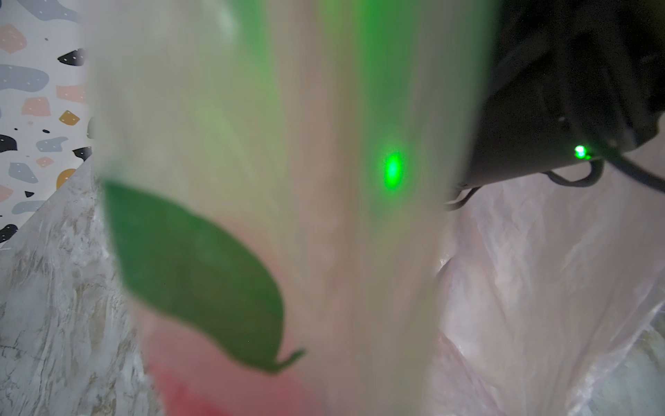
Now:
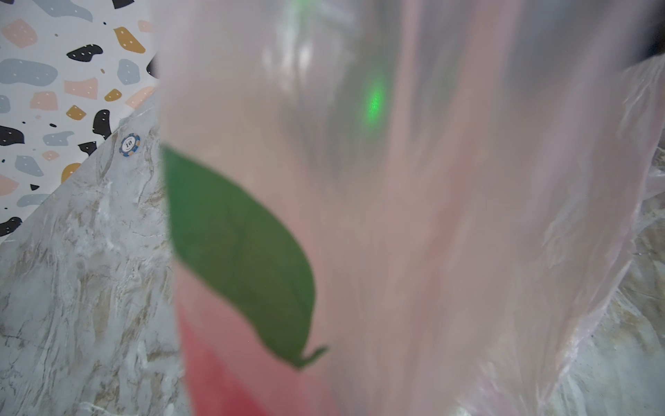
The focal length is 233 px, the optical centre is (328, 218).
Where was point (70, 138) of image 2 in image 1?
[64, 144]
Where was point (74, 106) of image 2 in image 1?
[67, 111]
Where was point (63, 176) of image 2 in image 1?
[58, 182]
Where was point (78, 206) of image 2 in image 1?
[73, 213]
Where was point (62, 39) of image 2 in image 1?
[52, 43]
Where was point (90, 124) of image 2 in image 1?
[84, 129]
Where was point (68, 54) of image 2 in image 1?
[59, 58]
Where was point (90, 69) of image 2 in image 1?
[83, 74]
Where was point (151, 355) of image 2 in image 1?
[148, 368]
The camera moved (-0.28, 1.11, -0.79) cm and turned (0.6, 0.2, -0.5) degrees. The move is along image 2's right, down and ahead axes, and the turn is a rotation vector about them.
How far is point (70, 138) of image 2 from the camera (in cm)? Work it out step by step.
Same point in image 1: (64, 144)
Lens distortion: small
Corrected for the turn = (64, 144) rotated by (-0.6, -0.2, 0.5) degrees = (64, 144)
Shift in x = 64 - 70 = -6 px, too small to triangulate
Depth by eye ~ 40.6 cm
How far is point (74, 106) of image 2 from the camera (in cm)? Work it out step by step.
Same point in image 1: (67, 111)
Lens distortion: small
Corrected for the turn = (67, 111) rotated by (-0.6, -0.2, 0.5) degrees = (67, 111)
Shift in x = 67 - 74 = -7 px, too small to triangulate
Depth by eye ~ 38.5 cm
